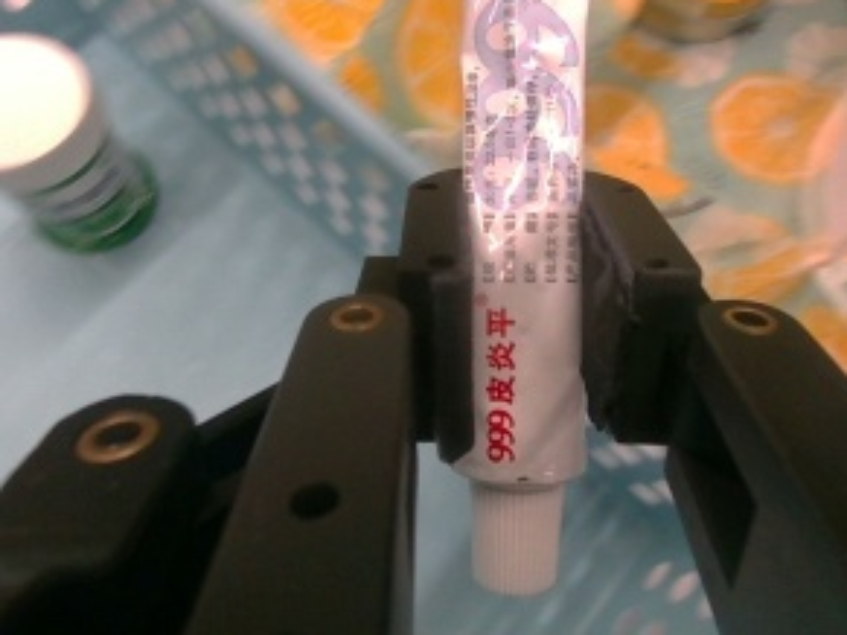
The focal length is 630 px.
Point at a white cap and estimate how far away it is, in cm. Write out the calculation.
Pixel: (516, 514)
Edge pixels: (476, 538), (558, 540)
Size in pixels = sqrt((558 - 476)**2 + (540 - 538)**2) = 82 px
Physical size ~ 1.2 cm
Distance from the camera = focal length * physical size / size in pixels = 630 * 1.2 / 82 = 9.2 cm
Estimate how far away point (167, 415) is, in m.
0.066
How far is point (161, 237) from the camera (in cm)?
20.7
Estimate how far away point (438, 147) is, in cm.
20.3
